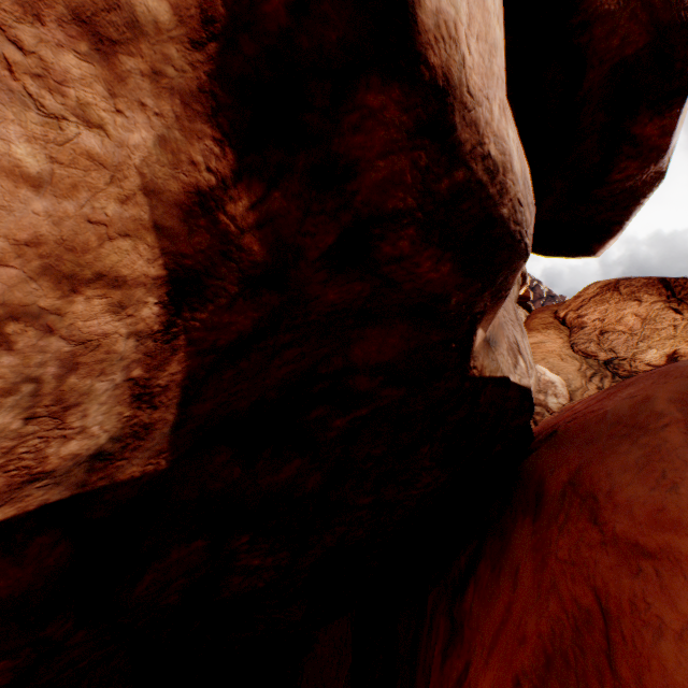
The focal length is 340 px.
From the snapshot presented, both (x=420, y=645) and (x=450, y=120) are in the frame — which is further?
(x=420, y=645)

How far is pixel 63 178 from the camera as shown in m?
1.24

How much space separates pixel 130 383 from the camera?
1.99 meters

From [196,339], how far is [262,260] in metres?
0.66

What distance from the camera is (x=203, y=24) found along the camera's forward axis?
1.30 meters

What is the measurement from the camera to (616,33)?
341cm

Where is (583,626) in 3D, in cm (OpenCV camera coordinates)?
(117, 137, 168)

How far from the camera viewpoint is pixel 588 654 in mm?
1605

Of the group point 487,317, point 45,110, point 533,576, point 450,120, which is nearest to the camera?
point 45,110

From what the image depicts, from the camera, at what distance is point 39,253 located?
1274mm

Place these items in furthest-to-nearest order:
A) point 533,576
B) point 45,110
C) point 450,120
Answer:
1. point 533,576
2. point 450,120
3. point 45,110

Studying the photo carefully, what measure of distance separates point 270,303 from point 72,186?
1.14 metres

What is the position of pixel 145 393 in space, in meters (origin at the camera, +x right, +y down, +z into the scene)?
(-1.25, 0.32, 2.17)

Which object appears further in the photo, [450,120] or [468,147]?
[468,147]

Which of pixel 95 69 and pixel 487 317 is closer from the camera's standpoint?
pixel 95 69

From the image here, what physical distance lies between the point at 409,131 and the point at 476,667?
11.1 ft

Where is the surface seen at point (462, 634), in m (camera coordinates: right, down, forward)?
(0.93, 2.29, 2.71)

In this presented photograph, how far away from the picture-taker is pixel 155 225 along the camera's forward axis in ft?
5.24

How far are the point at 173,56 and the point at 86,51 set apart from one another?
0.29 metres

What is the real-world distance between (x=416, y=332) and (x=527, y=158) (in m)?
2.82

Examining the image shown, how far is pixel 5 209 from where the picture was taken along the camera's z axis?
1.15m

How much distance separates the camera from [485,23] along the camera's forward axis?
1.89m

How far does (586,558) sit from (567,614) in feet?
0.98
